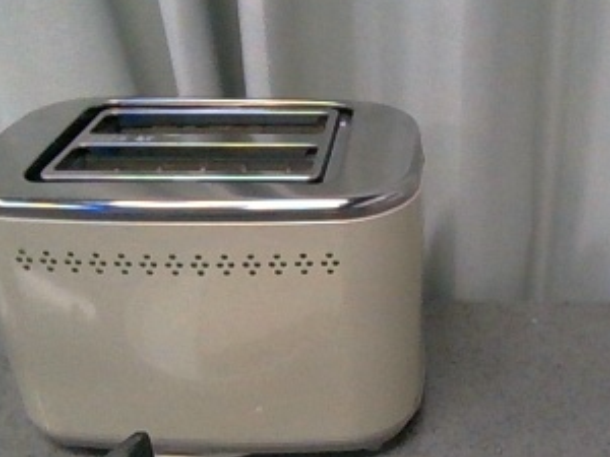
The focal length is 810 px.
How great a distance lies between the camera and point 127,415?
487 mm

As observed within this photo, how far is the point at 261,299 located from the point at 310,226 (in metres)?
0.052

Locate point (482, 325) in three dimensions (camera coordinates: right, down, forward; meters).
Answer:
(0.139, 0.076, 0.619)

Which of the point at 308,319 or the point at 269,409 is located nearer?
the point at 308,319

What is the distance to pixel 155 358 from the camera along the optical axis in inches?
18.19

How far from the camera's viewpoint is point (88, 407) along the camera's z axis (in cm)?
49.0

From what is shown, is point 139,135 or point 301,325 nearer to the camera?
point 301,325

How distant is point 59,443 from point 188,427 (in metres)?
0.092

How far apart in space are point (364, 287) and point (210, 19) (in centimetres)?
26.9

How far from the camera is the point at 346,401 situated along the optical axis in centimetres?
46.5

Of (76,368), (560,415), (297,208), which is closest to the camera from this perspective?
(297,208)

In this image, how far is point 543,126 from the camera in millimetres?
618

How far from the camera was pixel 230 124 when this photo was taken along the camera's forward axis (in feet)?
1.712

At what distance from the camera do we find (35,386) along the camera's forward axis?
19.41 inches

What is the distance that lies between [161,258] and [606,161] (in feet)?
1.187

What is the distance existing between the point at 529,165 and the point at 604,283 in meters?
0.123

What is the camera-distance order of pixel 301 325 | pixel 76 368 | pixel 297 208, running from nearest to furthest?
1. pixel 297 208
2. pixel 301 325
3. pixel 76 368

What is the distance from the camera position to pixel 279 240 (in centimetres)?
41.5

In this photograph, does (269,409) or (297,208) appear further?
(269,409)

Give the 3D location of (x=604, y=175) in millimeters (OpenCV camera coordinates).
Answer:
(235, -42, 614)

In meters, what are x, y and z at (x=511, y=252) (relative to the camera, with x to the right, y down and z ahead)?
(0.171, 0.020, 0.657)

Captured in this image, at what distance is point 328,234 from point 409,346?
103 millimetres

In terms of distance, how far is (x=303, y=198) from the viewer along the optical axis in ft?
1.346
